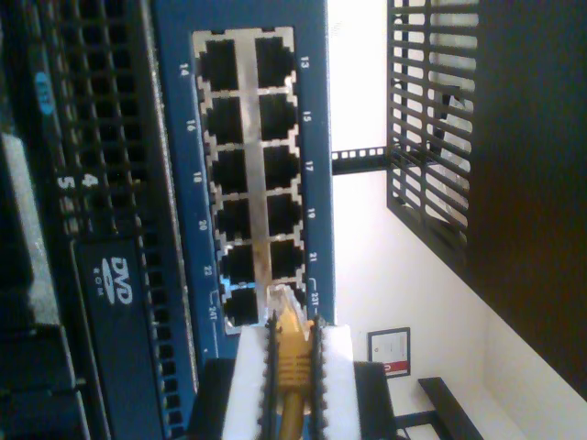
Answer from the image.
Relative to the port block at (249, 174), the spot at (490, 289) is further back by 0.244 metres.
The direct distance between the spot at (516, 318) and the DVD drive at (115, 284) works out to 0.293 metres.
The estimated depth of the DVD drive at (115, 284) from the camera is 0.145 metres.
